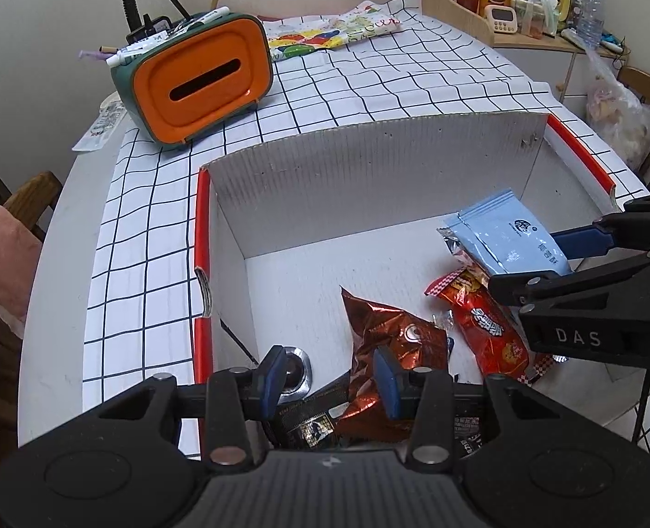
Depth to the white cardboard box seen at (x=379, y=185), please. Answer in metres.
approximately 0.266 metres
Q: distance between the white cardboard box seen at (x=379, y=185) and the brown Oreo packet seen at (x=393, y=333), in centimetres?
approximately 12.8 centimetres
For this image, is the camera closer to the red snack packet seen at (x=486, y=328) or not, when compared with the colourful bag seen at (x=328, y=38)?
yes
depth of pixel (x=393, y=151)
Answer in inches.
approximately 9.6 inches
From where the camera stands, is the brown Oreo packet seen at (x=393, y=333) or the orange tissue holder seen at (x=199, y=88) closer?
the brown Oreo packet
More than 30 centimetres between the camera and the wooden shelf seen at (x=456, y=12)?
yes
